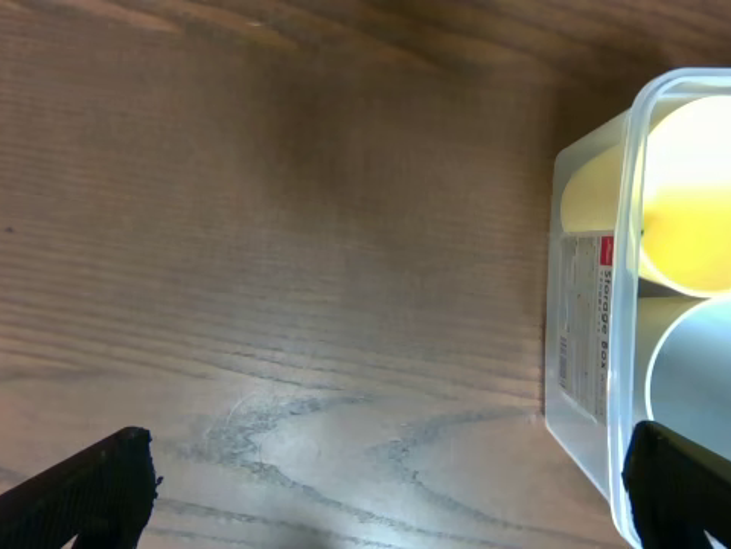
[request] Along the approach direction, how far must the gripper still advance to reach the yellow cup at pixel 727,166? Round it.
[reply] 6 in.
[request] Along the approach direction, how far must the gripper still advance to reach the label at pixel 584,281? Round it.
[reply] 5 in.
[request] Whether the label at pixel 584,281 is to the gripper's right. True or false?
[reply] True.
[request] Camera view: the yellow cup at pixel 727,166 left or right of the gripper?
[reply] Right.
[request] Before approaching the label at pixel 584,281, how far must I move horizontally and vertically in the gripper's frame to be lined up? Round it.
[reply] 4 in to the right, 1 in down.
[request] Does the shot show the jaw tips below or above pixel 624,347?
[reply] Below.
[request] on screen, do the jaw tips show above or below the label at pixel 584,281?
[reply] Below.
